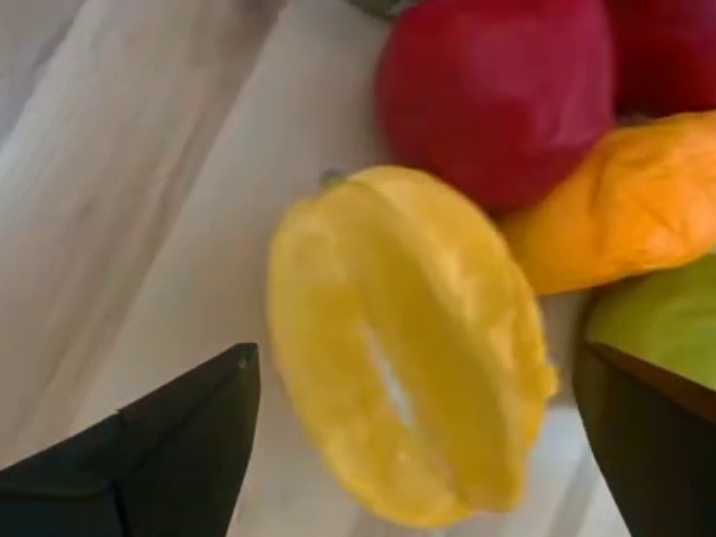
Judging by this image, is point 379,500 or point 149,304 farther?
point 149,304

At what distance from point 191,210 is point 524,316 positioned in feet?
0.310

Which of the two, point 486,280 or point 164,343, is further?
point 164,343

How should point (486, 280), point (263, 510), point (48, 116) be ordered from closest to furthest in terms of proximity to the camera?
point (486, 280) → point (48, 116) → point (263, 510)

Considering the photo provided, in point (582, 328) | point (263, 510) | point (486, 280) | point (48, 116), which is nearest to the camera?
point (486, 280)

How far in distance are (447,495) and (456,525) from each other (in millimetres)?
80

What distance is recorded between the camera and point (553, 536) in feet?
0.709

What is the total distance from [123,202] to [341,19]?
8.6cm

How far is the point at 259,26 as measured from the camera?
161mm

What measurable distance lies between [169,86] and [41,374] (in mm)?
83

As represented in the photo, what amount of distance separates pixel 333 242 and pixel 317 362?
0.027 meters

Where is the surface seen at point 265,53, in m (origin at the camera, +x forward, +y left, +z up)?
(0.162, 0.027, 0.063)

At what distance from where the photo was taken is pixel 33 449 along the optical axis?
14.3 cm

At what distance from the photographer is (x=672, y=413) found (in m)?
0.076

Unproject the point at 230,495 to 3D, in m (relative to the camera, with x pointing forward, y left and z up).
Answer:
(0.090, 0.021, -0.037)

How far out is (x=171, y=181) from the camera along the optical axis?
0.154m

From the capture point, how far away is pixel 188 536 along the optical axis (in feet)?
0.242

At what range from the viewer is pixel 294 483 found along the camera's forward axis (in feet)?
0.563

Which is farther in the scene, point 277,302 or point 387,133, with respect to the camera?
point 387,133

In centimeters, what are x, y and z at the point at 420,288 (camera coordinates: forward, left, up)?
(11.2, -1.3, -0.4)

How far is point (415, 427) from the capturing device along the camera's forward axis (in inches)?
4.85

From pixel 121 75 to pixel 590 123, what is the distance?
0.403 ft

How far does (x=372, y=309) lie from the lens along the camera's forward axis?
118mm
